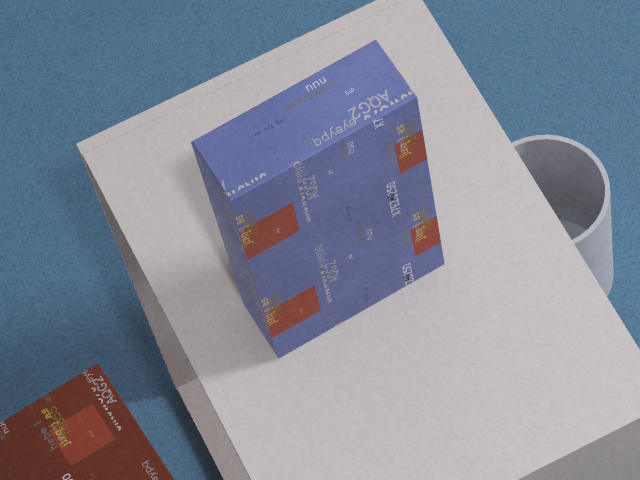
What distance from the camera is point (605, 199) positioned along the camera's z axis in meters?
1.465

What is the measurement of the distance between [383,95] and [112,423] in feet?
1.409

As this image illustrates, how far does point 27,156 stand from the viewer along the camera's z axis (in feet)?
5.393

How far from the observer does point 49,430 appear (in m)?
1.478

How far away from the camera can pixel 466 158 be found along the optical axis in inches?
50.01

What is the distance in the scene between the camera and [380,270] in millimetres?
1214

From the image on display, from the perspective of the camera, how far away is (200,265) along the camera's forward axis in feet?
4.134

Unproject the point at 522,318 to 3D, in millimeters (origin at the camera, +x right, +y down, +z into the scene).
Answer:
(96, 37, 1227)

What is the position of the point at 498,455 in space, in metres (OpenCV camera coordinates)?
(0.083, 0.100, 1.196)

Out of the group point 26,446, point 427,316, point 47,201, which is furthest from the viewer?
point 47,201

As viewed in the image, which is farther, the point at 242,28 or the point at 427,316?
the point at 242,28

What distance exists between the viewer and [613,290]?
61.09 inches

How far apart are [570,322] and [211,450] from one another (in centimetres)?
36.5

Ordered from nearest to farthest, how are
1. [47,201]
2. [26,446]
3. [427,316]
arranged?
[427,316], [26,446], [47,201]

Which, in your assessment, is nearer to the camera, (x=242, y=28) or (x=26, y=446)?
(x=26, y=446)

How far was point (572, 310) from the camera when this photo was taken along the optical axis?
122.5 centimetres

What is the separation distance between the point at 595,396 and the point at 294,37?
521 mm

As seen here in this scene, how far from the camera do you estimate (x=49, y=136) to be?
164.9 cm

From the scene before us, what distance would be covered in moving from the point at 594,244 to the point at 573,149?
0.058 meters

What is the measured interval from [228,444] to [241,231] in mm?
429

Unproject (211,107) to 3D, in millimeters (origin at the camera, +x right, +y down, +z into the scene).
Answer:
(-55, -67, 1301)

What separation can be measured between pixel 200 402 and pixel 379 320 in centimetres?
32.8

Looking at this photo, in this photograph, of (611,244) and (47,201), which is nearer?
(611,244)
